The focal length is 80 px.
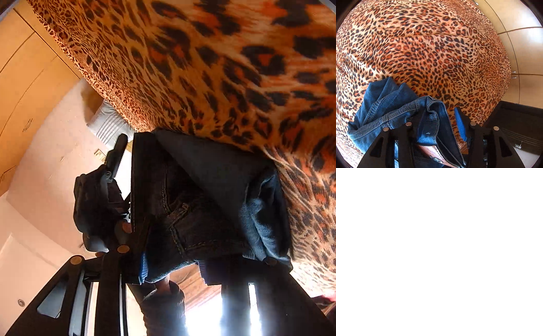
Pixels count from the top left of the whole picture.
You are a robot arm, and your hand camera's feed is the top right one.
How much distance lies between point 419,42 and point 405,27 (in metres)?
0.07

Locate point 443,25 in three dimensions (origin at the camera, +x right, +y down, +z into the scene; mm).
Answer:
(10, -199, 195)

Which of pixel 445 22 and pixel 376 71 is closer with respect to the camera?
pixel 376 71

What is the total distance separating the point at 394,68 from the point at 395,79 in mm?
25

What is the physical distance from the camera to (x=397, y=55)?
15.6 centimetres

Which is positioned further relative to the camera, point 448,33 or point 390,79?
point 448,33

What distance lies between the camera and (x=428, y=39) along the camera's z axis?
176 millimetres

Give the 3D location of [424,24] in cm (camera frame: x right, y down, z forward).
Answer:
(-4.5, -18.4, 17.2)

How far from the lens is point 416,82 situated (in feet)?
0.59

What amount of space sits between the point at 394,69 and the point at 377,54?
0.07 meters

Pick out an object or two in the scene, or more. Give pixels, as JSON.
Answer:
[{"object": "leopard-print bedspread", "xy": [433, 51]}]

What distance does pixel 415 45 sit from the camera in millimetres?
170

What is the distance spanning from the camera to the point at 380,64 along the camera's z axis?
0.460 ft

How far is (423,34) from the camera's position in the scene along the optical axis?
0.17 m

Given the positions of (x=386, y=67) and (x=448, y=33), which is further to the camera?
(x=448, y=33)

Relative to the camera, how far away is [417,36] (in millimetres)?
170

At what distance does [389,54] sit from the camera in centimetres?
14.8

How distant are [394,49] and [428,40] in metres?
0.09
